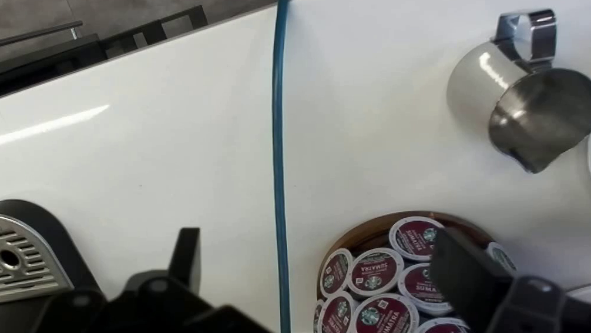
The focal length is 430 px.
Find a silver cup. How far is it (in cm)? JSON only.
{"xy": [535, 102], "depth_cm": 28.3}
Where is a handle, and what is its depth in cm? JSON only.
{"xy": [540, 18], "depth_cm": 27.8}
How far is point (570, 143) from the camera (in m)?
0.286
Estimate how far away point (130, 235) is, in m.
0.507
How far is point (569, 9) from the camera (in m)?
0.328
